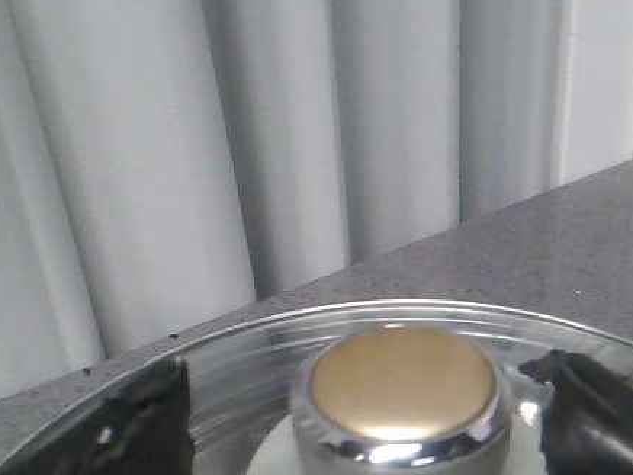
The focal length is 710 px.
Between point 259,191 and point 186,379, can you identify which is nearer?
point 186,379

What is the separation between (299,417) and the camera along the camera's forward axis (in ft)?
0.460

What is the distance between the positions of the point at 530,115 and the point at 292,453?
597 mm

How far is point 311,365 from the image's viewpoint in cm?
15.1

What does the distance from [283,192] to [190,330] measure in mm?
141

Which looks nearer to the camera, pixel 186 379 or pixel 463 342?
pixel 186 379

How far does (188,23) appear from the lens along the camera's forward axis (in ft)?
1.633

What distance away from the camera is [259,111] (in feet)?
1.901

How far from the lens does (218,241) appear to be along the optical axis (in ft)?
1.844

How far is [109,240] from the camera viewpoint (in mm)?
536

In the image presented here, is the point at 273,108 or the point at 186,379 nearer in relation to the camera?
the point at 186,379

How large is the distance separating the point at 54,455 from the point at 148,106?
44.7 centimetres

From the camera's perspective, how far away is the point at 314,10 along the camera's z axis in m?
0.540

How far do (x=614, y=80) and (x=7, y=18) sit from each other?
1.788 feet

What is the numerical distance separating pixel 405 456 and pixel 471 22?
56.9cm

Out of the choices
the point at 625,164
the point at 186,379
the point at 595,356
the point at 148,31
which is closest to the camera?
the point at 186,379

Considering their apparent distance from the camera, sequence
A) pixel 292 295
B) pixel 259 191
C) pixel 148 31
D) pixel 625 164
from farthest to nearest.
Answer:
pixel 625 164 → pixel 259 191 → pixel 292 295 → pixel 148 31

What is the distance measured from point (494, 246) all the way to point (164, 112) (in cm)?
29.2

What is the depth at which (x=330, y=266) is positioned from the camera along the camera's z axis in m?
0.630

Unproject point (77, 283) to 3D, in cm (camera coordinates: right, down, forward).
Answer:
(-16.7, 3.3, 51.8)

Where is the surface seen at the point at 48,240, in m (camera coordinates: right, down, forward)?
(-0.179, 0.002, 0.497)

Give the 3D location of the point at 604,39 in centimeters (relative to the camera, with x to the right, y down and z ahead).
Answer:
(27.6, -18.9, 67.3)

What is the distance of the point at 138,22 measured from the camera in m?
0.482
